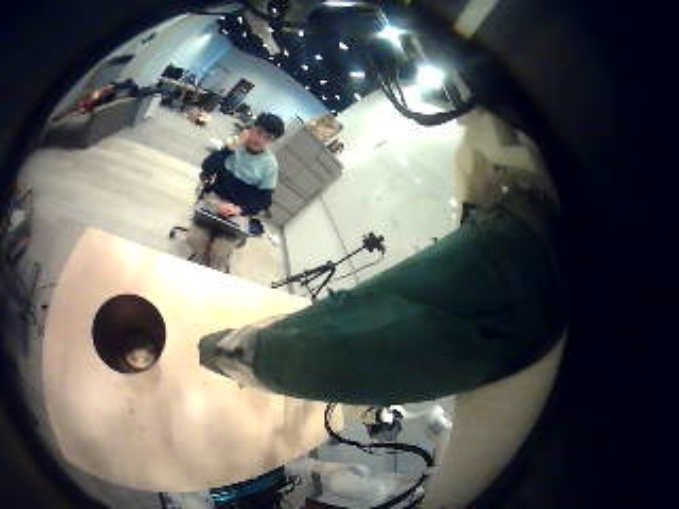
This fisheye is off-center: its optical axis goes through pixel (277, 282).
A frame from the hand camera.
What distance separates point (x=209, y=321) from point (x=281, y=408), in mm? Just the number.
422
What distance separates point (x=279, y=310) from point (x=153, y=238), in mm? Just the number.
1266
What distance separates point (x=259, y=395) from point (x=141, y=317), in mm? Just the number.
457
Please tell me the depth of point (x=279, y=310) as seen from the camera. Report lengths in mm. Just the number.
738
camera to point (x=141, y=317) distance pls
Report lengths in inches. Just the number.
8.6
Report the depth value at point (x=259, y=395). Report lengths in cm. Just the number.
47.8
